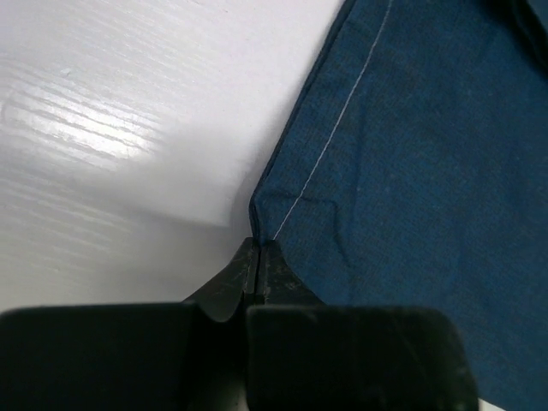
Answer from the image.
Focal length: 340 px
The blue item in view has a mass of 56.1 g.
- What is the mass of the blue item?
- 56.1 g
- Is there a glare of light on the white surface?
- Yes, light is reflecting off the white surface on the left.
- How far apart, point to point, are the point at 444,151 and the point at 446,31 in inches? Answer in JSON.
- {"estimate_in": 2.4}
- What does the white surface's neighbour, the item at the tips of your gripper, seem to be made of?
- It seems to be made of woven fabric.
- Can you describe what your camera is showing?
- My black gripper is at the edge of a dark blue cloth with a pale line of stitching, lying on a shiny white surface.
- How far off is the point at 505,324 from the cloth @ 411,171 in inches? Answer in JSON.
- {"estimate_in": 4.8}
